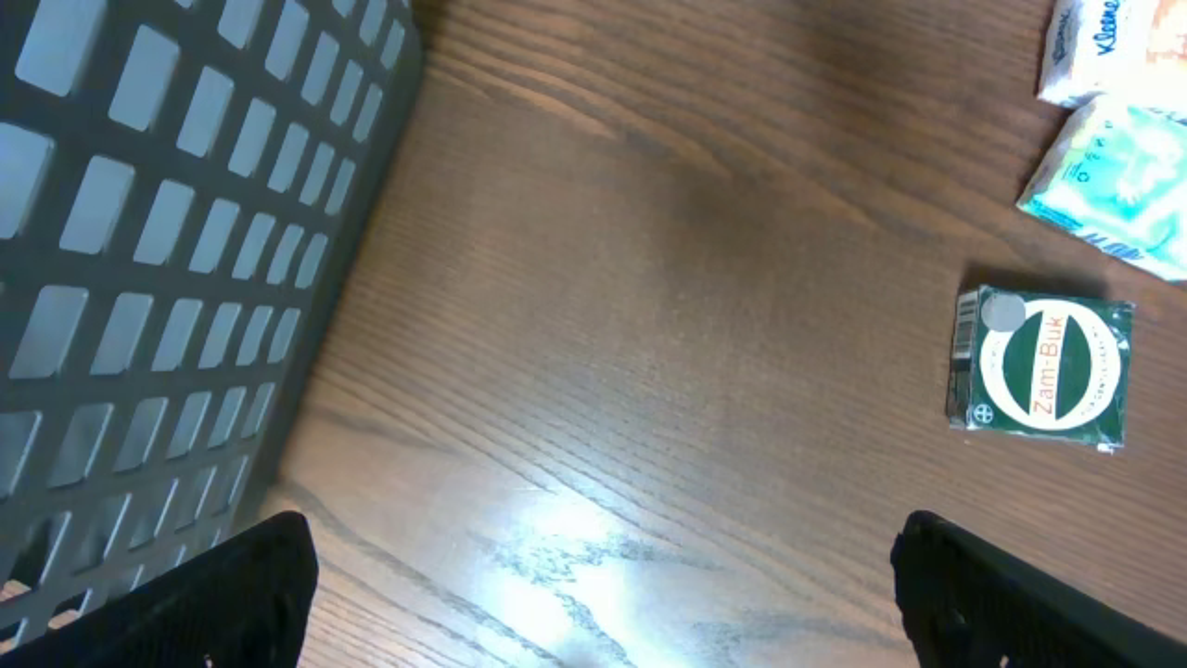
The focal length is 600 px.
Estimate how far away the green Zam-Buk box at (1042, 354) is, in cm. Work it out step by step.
Actual size ≈ 6.0 cm
Opposite edges: (1033, 434), (1049, 296)
Size in the image = √((1049 − 1033)² + (434 − 296)²) = 139 px
Depth = focal length × actual size ÷ size in the image = 600 × 6.0 ÷ 139 = 25.9 cm
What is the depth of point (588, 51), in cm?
31.5
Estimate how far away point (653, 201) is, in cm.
30.6
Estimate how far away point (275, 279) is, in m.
0.25
